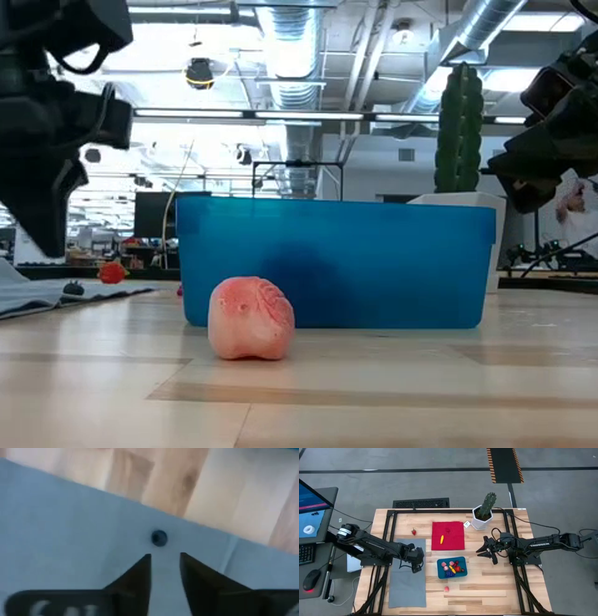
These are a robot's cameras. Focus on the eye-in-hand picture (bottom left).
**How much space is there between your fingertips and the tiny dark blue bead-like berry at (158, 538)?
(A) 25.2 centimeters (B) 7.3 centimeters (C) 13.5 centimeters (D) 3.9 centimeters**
D

